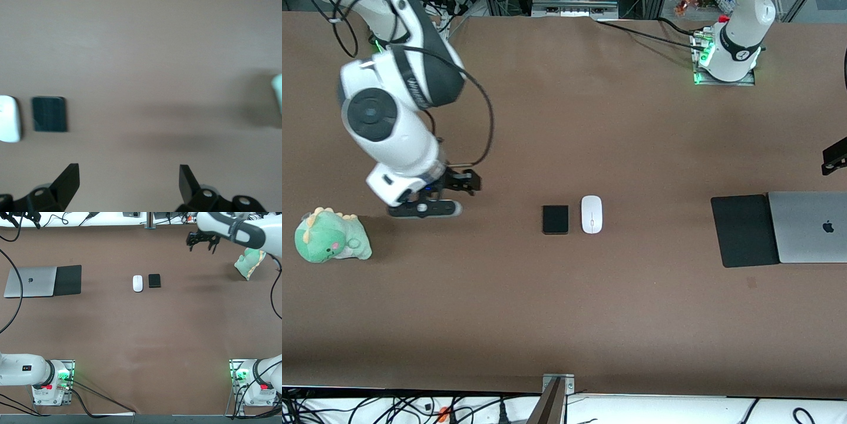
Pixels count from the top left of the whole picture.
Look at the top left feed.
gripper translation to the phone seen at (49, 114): left 201 millimeters, up 16 millimeters, forward 232 millimeters
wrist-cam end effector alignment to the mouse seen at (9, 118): left 293 millimeters, up 6 millimeters
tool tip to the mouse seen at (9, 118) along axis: 229 millimeters
